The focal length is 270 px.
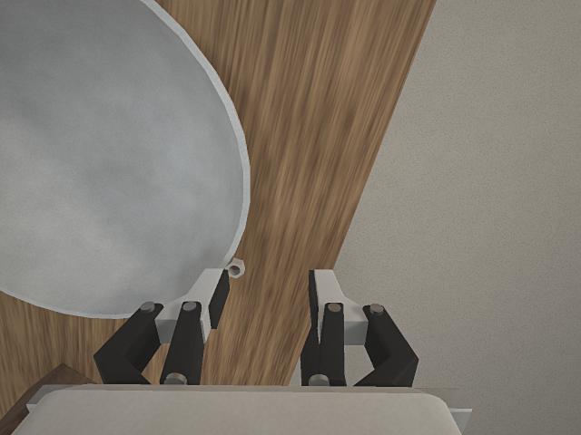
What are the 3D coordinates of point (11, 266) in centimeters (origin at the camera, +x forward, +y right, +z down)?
(14.7, -15.1, 2.7)

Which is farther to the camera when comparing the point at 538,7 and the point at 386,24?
the point at 538,7

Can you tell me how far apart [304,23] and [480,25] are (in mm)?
801

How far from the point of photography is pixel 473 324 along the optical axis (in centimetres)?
108.2

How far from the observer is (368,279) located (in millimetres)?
988

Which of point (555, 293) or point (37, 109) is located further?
point (555, 293)

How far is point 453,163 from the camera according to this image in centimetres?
82.0

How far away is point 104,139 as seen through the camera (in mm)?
167

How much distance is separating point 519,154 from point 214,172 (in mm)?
985

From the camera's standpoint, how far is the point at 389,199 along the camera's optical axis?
2.837 feet

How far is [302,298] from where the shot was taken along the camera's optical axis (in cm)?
22.4

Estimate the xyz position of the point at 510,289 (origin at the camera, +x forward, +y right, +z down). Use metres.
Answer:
(1.013, 0.817, 0.268)

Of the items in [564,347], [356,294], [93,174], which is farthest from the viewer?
[564,347]

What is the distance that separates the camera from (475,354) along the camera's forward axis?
45.25 inches

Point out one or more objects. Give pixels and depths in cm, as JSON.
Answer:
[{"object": "bowl", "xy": [113, 158], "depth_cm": 17.2}, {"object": "nut", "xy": [235, 272], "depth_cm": 20.9}]

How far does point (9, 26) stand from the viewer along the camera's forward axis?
12.2cm

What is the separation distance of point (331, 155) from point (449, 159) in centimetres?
79.2

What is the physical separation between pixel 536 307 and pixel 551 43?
2.991ft
